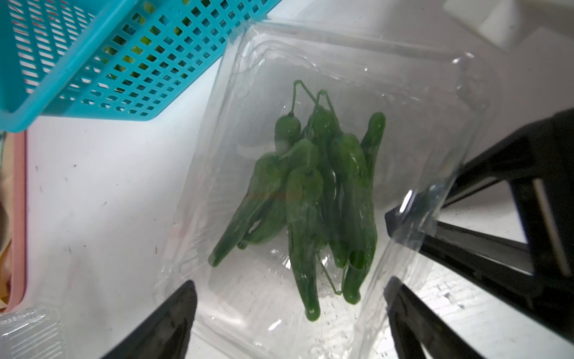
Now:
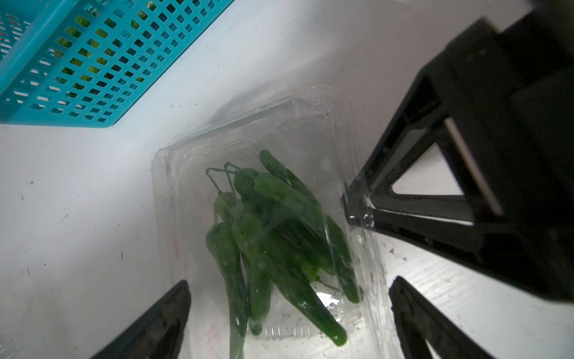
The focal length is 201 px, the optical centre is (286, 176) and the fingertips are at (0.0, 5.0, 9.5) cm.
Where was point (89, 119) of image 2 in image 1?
[133, 113]
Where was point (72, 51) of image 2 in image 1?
[125, 49]
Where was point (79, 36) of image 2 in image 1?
[133, 33]
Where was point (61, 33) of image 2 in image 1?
[117, 31]
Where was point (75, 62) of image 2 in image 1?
[127, 59]
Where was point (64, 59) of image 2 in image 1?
[117, 56]
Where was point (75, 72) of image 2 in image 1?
[126, 69]
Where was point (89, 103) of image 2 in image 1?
[134, 99]
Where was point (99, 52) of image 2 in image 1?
[149, 49]
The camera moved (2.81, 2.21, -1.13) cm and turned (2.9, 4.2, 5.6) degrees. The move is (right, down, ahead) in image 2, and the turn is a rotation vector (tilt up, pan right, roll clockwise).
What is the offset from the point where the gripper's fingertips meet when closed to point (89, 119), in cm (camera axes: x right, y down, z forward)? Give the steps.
Same point in image 1: (133, 113)
Lens distortion: small
Corrected for the turn = (133, 113) rotated by (-2.9, -4.2, -5.6) degrees = (105, 137)
Shift in y = 137 − 119 = 18 px
Pixels from centre = 137 − 176 = -39 px
Depth = (focal length × move down − pixels from centre × move ahead) / shift = (201 × 2.21 − (-39) × (-1.13)) / 18 = (444.21 − 44.07) / 18 = 400.14 / 18 = 22.2 cm
Right of the camera ≈ -21.7 cm
Down from the camera ≈ -5.9 cm
Offset = (right, down, depth) − fingertips = (-21.7, -5.9, 22.2) − (0.0, 5.0, 9.5) = (-21.7, -10.9, 12.7) cm
Between the fingers? no
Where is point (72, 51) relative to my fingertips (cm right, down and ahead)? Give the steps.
Same point in image 1: (125, 49)
Lens distortion: small
Corrected for the turn = (125, 49) rotated by (-2.9, -4.2, -5.6) degrees = (93, 72)
Shift in x = 93 − 72 = 21 px
Pixels from centre = 93 − 286 = -193 px
Depth = (focal length × move right − pixels from centre × move ahead) / shift = (201 × 2.81 − (-193) × (-1.13)) / 21 = (564.81 − 218.09) / 21 = 346.72 / 21 = 16.5 cm
Right of the camera ≈ -17.6 cm
Down from the camera ≈ -9.6 cm
Offset = (right, down, depth) − fingertips = (-17.6, -9.6, 16.5) − (0.0, 5.0, 9.5) = (-17.6, -14.6, 7.0) cm
Between the fingers? no
